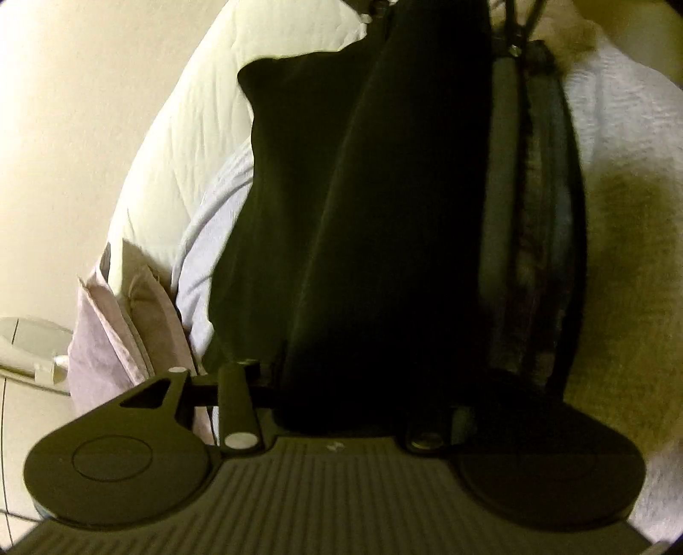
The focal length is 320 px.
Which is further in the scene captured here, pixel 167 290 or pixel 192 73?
pixel 167 290

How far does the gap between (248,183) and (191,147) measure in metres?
0.139

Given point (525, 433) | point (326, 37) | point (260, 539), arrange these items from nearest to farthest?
point (260, 539) → point (525, 433) → point (326, 37)

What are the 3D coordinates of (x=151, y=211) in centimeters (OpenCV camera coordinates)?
(-34.6, -13.6, 51.3)

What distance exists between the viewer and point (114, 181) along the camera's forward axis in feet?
1.988

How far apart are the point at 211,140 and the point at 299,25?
8.45 inches

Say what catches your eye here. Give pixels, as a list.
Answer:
- folded black garment (363, 214)

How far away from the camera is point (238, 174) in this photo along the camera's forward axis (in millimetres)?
411

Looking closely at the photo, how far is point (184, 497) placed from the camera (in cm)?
4.5

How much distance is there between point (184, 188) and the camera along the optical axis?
1.561ft

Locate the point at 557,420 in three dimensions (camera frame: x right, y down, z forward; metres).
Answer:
(0.056, 0.034, 0.063)

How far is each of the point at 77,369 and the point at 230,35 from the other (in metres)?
0.689

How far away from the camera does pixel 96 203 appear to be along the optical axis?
2.067ft

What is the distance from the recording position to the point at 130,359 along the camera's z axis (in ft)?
1.533

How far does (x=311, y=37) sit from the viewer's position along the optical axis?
0.332 metres

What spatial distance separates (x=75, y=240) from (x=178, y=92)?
0.583 meters

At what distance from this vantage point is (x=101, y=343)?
470 mm

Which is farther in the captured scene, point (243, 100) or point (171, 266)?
point (171, 266)
